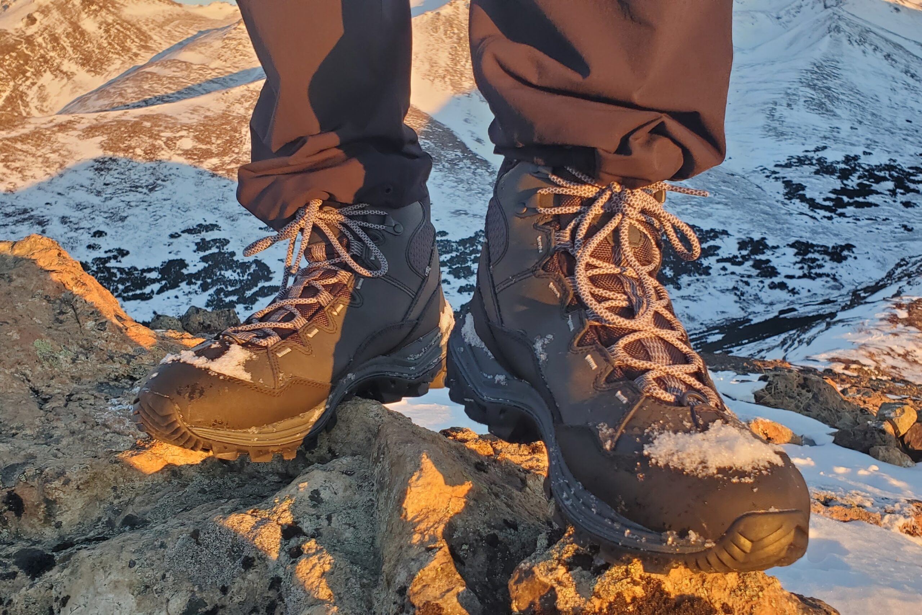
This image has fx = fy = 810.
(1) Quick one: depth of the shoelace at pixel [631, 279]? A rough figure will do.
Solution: around 50 cm
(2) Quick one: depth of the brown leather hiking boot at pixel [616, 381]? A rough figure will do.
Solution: around 45 cm
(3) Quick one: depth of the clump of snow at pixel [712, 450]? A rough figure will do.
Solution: around 40 cm
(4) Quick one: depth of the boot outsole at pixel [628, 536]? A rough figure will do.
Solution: around 40 cm
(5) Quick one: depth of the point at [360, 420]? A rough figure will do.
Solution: around 60 cm
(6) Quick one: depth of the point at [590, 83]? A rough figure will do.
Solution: around 48 cm
